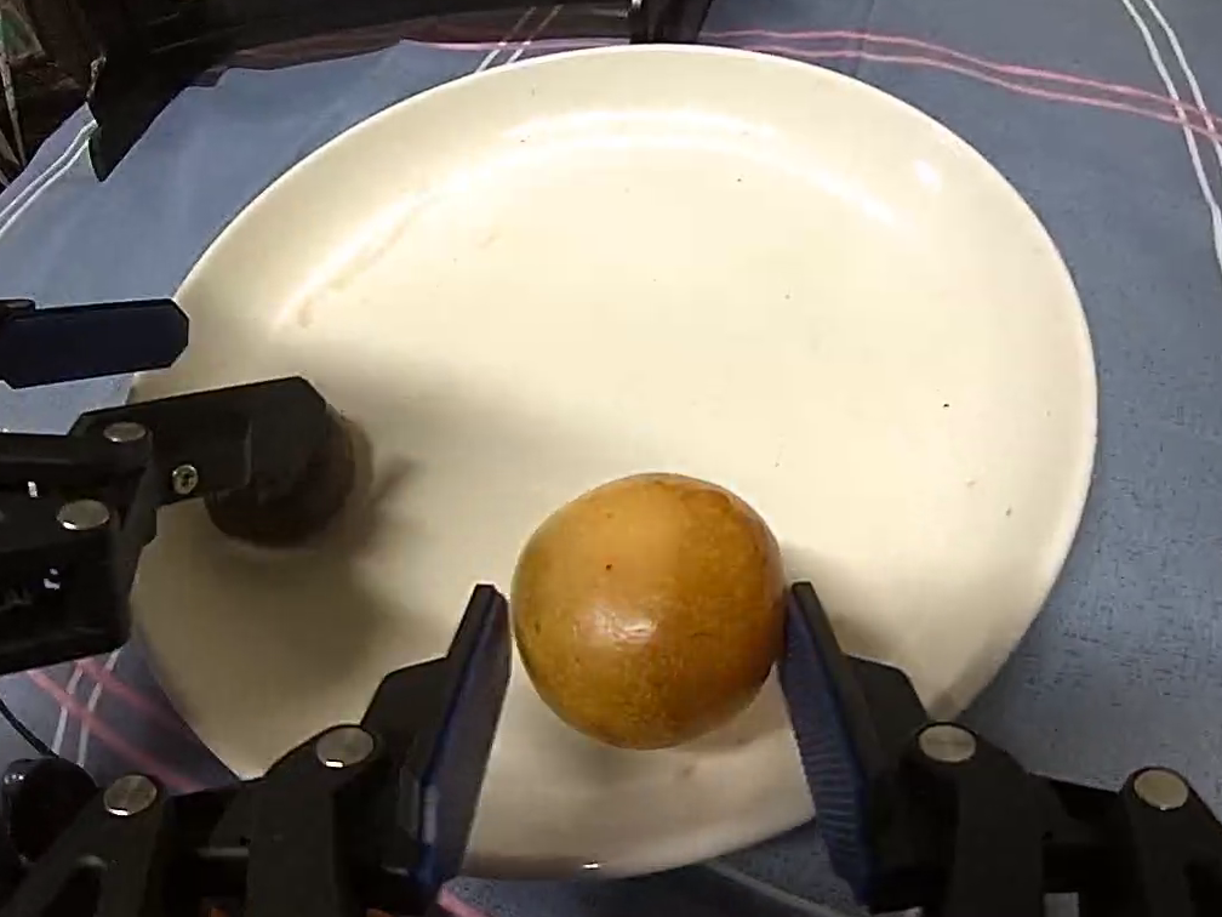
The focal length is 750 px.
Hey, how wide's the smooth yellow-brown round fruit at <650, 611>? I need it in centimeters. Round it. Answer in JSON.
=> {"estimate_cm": 4}
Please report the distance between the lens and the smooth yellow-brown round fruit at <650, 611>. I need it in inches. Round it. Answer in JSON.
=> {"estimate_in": 4}
